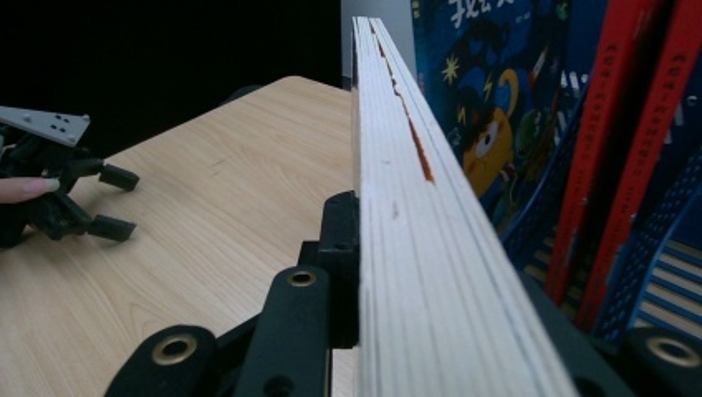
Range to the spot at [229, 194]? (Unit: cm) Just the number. 44.9
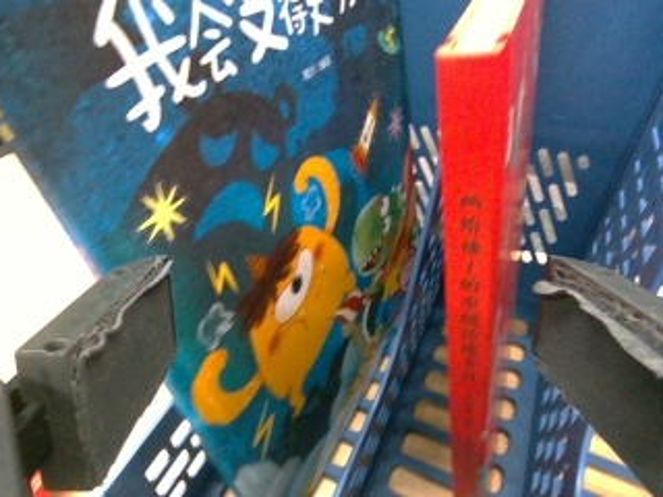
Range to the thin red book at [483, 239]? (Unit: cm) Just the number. 10.6
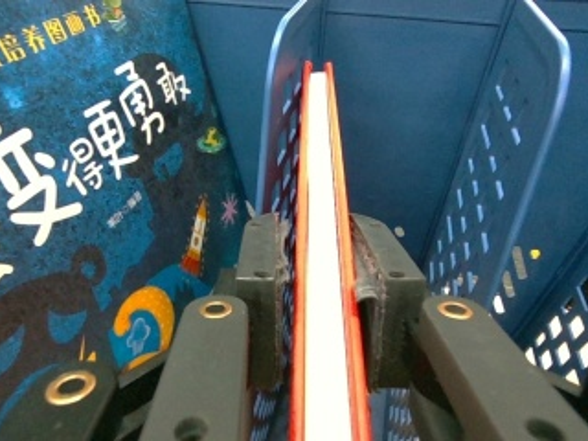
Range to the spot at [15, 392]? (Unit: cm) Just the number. 12.2
